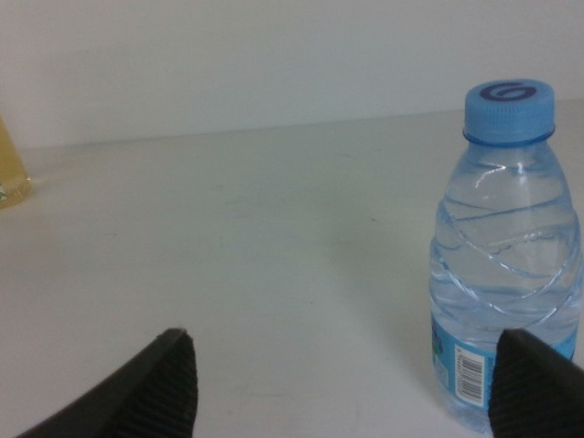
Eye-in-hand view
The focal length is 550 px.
### Depth reading at the spot at pixel (x=130, y=144) in m? A rough figure will do.
The depth is 0.66 m.

### is the spot at pixel (x=138, y=313) closer than 0.24 m to the camera
No

### Given the spot at pixel (x=458, y=279) and the spot at pixel (x=212, y=209), return the one closer to the camera.
It looks like the spot at pixel (x=458, y=279) is nearer.

### Range to the spot at pixel (x=358, y=237) in m? A rough figure will do.
Roughly 0.42 m.

### the depth at the spot at pixel (x=156, y=54) in m? A rough figure will do.
The spot at pixel (x=156, y=54) sits about 0.62 m away.

### At what distance from the camera does the spot at pixel (x=91, y=139) appear in m? A rough figure will do.
0.69 m or so.

